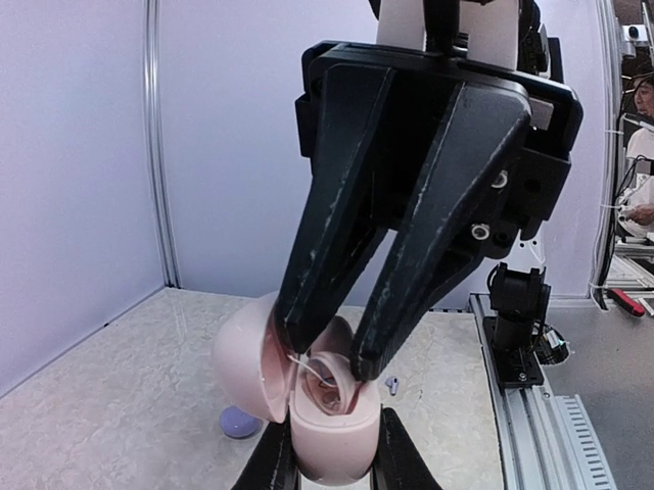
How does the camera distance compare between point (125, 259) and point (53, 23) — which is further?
point (125, 259)

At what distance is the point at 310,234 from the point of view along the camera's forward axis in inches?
3.20

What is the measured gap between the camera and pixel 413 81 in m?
0.100

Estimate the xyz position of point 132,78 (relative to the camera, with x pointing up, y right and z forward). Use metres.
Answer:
(0.394, -0.459, 0.699)

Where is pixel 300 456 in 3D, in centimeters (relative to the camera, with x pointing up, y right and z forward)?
(-4.5, -0.6, 6.8)

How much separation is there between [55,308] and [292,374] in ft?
2.294

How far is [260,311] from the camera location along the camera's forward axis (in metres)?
0.082

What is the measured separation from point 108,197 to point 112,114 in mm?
185

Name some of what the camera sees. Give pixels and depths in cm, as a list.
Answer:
- pink charging case (328, 442): 6.6 cm

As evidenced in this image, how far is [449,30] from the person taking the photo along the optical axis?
9.7cm

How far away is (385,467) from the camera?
64 millimetres

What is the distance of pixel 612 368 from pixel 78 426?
2.565 ft

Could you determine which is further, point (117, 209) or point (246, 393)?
point (117, 209)

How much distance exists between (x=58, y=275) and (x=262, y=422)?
0.485m

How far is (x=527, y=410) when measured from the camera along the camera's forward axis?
38.4 centimetres

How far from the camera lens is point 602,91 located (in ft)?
1.754

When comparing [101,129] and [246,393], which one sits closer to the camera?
[246,393]

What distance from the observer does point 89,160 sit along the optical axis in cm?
61.7
